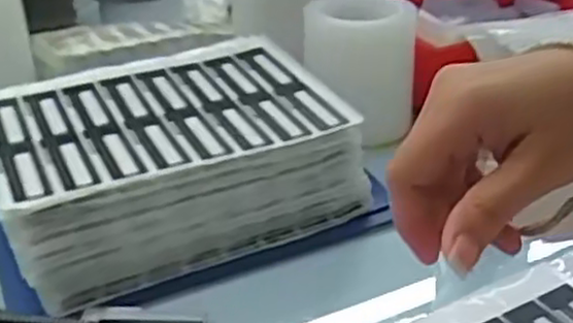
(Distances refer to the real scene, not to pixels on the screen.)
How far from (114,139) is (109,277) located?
0.347ft

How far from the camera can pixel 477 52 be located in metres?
0.723

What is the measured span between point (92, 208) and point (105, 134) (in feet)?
0.291

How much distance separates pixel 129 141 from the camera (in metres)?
0.589

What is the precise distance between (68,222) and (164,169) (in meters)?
0.072

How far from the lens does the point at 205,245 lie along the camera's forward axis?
58.1 centimetres

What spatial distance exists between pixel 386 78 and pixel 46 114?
0.309m

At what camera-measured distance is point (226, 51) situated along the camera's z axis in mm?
735

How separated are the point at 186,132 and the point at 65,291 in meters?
0.145

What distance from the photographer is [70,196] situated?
523 millimetres

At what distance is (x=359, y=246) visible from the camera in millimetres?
608

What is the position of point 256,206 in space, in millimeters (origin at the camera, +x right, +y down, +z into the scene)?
(-23, 34, 589)

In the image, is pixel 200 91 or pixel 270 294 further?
pixel 200 91

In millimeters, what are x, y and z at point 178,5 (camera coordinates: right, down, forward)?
(-141, -204, 1017)

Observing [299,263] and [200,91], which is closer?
[299,263]

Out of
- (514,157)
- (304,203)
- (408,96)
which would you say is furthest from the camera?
(408,96)

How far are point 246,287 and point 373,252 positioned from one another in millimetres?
107

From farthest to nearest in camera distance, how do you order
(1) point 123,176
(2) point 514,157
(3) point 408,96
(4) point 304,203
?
(3) point 408,96 > (4) point 304,203 > (1) point 123,176 > (2) point 514,157

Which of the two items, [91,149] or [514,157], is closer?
[514,157]

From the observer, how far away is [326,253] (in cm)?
59.7

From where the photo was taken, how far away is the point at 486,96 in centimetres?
31.2

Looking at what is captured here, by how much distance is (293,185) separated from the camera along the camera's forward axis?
0.595 metres

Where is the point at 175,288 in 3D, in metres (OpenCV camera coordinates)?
(-0.079, 0.091, 0.562)
